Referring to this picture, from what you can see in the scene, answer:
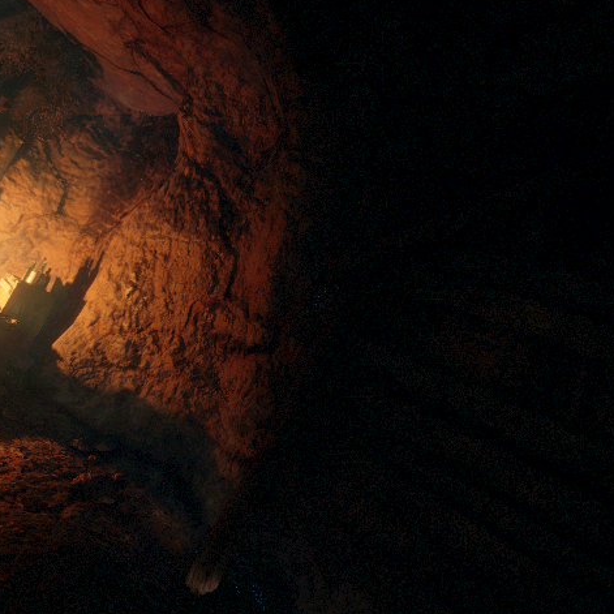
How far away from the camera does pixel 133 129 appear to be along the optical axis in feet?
24.5

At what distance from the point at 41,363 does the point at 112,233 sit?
2421 mm

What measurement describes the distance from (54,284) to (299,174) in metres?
5.37

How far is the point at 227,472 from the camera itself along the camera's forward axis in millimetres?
4240

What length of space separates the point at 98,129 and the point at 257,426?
252 inches

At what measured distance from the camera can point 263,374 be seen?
4.20 metres

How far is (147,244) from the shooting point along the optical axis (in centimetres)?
570

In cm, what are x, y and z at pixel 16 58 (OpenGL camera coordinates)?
(-402, 341, -566)

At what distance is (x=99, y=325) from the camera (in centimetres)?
553

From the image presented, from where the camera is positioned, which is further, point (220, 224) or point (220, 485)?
point (220, 224)

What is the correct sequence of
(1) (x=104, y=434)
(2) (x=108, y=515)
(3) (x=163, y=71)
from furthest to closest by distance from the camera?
1. (3) (x=163, y=71)
2. (1) (x=104, y=434)
3. (2) (x=108, y=515)

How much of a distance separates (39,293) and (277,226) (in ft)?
13.5

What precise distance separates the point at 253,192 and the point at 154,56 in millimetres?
2345

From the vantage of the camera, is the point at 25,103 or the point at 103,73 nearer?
the point at 25,103

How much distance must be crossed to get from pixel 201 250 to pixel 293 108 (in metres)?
2.02

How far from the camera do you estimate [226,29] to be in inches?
168

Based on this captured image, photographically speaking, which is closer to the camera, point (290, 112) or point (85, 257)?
point (290, 112)

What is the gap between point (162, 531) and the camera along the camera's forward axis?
373cm

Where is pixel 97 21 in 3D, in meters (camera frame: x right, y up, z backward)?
(-2.61, 3.51, -5.15)

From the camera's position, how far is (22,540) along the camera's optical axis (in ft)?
8.51

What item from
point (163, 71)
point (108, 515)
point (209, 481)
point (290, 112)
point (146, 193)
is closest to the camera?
point (108, 515)

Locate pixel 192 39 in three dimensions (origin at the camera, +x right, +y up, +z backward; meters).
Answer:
(-1.31, 2.97, -4.71)

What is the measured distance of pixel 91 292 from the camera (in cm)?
639
